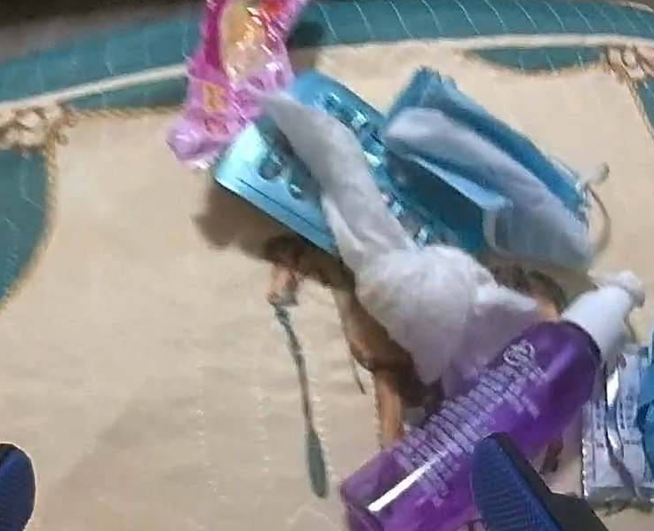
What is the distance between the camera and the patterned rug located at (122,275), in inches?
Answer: 8 inches
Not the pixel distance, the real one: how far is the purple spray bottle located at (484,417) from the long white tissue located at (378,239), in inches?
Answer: 2 inches
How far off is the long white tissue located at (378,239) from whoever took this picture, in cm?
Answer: 16 centimeters
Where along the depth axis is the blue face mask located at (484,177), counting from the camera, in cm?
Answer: 18 centimeters
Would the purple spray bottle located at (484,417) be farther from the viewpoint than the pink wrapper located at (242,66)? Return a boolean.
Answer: false
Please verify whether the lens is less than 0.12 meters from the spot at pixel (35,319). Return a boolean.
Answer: false
